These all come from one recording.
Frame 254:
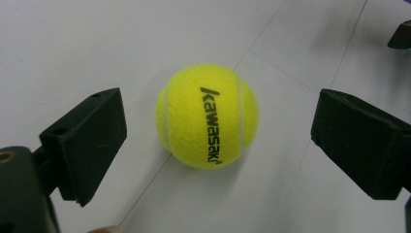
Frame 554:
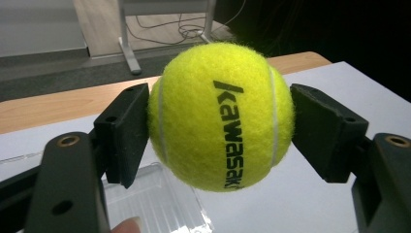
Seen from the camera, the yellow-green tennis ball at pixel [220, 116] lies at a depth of 6.2 centimetres.
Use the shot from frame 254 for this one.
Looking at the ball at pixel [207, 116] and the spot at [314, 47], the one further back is the spot at [314, 47].
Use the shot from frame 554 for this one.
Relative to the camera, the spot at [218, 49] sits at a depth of 7.2 centimetres.
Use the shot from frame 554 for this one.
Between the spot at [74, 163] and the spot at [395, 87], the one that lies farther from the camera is the spot at [395, 87].
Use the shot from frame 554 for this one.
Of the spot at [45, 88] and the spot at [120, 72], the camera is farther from the spot at [120, 72].
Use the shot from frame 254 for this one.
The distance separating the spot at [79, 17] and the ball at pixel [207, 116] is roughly 17.1 centimetres.
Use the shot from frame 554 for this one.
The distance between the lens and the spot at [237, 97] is 6.3 centimetres.
